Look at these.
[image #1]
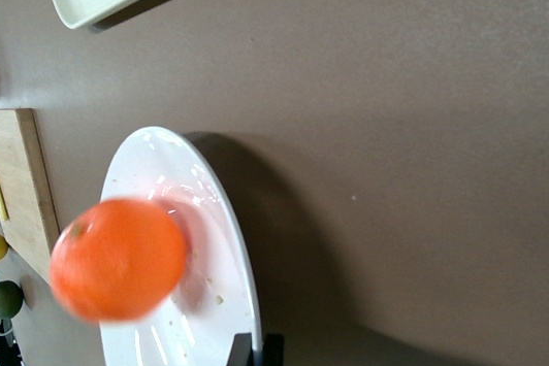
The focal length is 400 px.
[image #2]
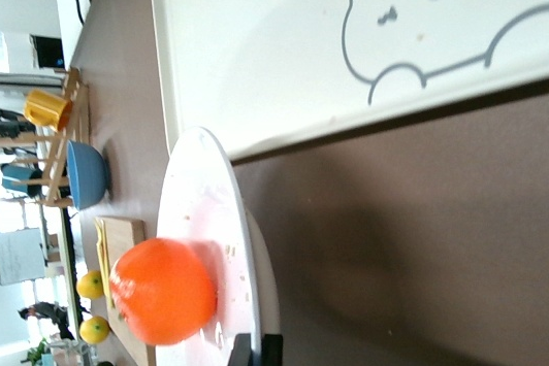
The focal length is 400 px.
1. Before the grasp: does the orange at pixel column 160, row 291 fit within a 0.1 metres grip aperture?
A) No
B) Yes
B) Yes
